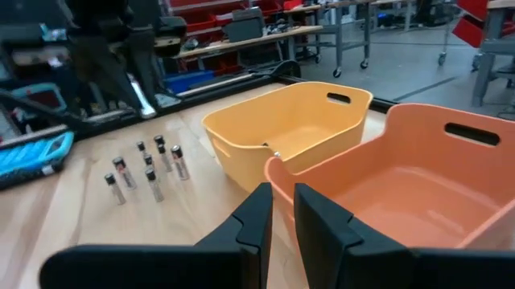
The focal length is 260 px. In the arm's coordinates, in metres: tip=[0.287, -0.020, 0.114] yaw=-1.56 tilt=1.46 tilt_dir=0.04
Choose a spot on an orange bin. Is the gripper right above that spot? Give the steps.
Orange bin: at (421, 181)
Going straight down, the gripper lands: below the image
Offset right in the image ~ 0.142 m
Offset up in the image ~ 0.146 m
Image right, in the arm's axes = (cos(yaw), sin(yaw)) = (cos(-1.56), sin(-1.56)) = (0.011, -1.000)
Image up, in the arm's axes = (-sin(yaw), cos(yaw)) = (1.000, 0.011)
Move = offset right * image right + offset up * image up = 0.142 * (0.011, -1.000) + 0.146 * (1.000, 0.011) = (0.148, -0.140) m
Target = tip + move = (0.287, -0.020) + (0.148, -0.140) = (0.435, -0.160) m
Length of the move = sqrt(0.148**2 + (-0.140)**2) = 0.204 m
Lined up (within 0.02 m)? 0.204 >= 0.02, so no
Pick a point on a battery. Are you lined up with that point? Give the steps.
Battery: at (118, 163)
Going straight down, the gripper lands: below the image
Offset right in the image ~ -0.219 m
Offset up in the image ~ 0.208 m
Image right, in the arm's axes = (cos(yaw), sin(yaw)) = (cos(-1.56), sin(-1.56)) = (0.011, -1.000)
Image up, in the arm's axes = (-sin(yaw), cos(yaw)) = (1.000, 0.011)
Move = offset right * image right + offset up * image up = -0.219 * (0.011, -1.000) + 0.208 * (1.000, 0.011) = (0.206, 0.221) m
Target = tip + move = (0.287, -0.020) + (0.206, 0.221) = (0.493, 0.201) m
Length of the move = sqrt(0.206**2 + 0.221**2) = 0.302 m
Lined up (within 0.02 m)? 0.302 >= 0.02, so no
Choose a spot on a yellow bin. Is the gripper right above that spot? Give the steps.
Yellow bin: at (298, 124)
Going straight down, the gripper lands: below the image
Offset right in the image ~ 0.030 m
Offset up in the image ~ 0.318 m
Image right, in the arm's axes = (cos(yaw), sin(yaw)) = (cos(-1.56), sin(-1.56)) = (0.011, -1.000)
Image up, in the arm's axes = (-sin(yaw), cos(yaw)) = (1.000, 0.011)
Move = offset right * image right + offset up * image up = 0.030 * (0.011, -1.000) + 0.318 * (1.000, 0.011) = (0.318, -0.027) m
Target = tip + move = (0.287, -0.020) + (0.318, -0.027) = (0.605, -0.047) m
Length of the move = sqrt(0.318**2 + (-0.027)**2) = 0.319 m
Lined up (within 0.02 m)? 0.319 >= 0.02, so no
